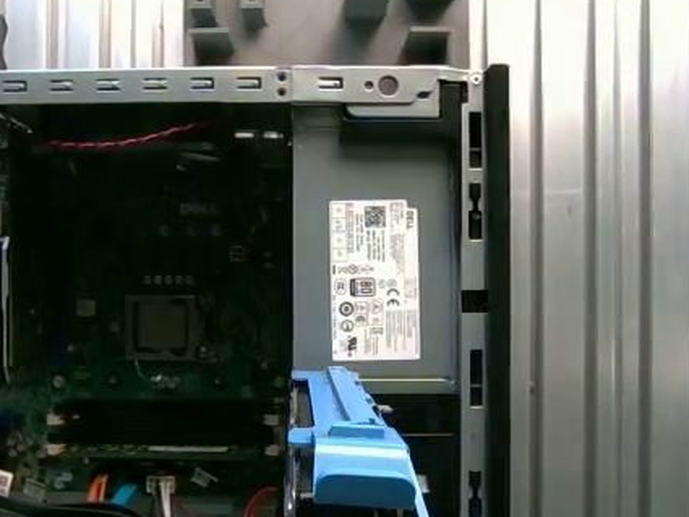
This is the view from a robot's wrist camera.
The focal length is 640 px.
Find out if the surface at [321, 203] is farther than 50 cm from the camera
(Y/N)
N
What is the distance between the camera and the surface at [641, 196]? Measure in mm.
483 mm
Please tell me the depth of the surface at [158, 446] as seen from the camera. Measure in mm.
420 mm
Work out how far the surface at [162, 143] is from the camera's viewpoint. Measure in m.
0.312 m
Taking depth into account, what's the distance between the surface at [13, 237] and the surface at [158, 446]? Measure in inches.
6.5 in
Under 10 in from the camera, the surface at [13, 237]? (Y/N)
N
